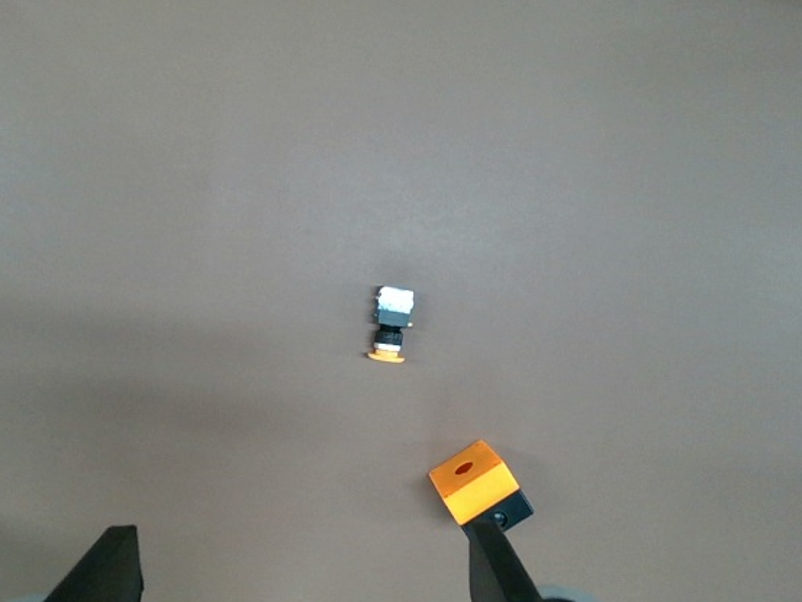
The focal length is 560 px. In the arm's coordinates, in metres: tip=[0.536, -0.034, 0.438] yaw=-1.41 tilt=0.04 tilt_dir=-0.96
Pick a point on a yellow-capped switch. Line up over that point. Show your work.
Yellow-capped switch: at (474, 482)
Spot straight below the gripper: (314, 343)
Error right in the image ~ 0.158 m
Error up in the image ~ -0.133 m
Image right, in the arm's axes = (cos(yaw), sin(yaw)) = (cos(-1.41), sin(-1.41)) = (0.160, -0.987)
Image up, in the arm's axes = (-sin(yaw), cos(yaw)) = (0.987, 0.160)
Move = error right * image right + error up * image up = 0.158 * (0.160, -0.987) + (-0.133) * (0.987, 0.160) = (-0.106, -0.177) m
Goal = tip + move = (0.536, -0.034) + (-0.106, -0.177) = (0.430, -0.211) m
Length of the move = sqrt((-0.106)**2 + (-0.177)**2) = 0.206 m
Lined up before moving (within 0.02 m)? 0.206 >= 0.02, so no
